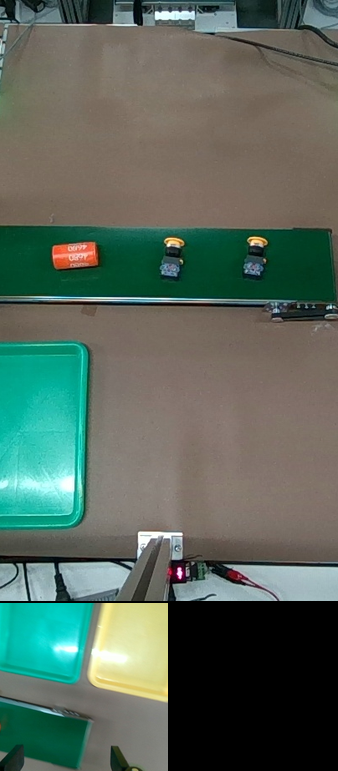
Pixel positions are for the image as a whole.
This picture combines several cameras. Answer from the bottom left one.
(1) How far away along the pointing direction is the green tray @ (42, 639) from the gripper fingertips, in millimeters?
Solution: 290 mm
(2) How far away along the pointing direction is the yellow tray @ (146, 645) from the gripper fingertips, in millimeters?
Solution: 272 mm
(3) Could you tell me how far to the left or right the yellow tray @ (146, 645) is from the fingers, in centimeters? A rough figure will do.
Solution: right: 21 cm
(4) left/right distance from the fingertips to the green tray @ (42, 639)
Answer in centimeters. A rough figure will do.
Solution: left: 9 cm
